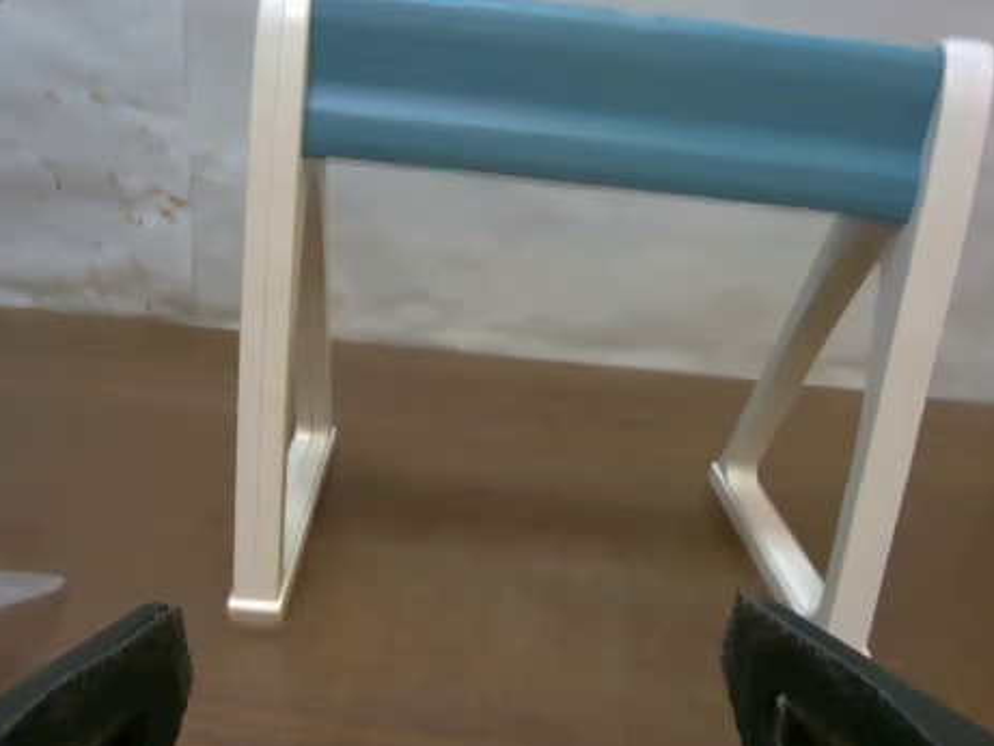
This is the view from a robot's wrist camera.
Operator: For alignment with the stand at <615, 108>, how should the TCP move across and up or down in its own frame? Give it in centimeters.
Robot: Right by 6.0 centimeters, up by 3.9 centimeters
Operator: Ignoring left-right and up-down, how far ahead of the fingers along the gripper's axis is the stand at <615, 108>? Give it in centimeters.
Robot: 24.2 centimeters
